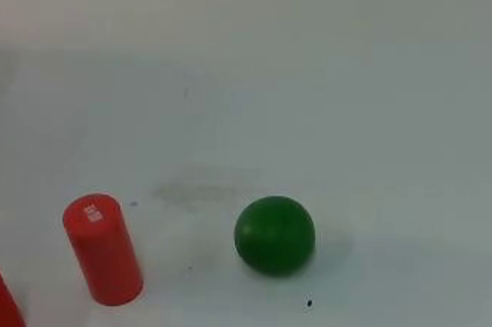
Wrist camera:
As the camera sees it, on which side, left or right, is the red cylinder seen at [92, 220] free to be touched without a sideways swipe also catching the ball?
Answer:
left
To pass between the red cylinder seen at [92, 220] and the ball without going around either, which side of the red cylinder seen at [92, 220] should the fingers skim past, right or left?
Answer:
right
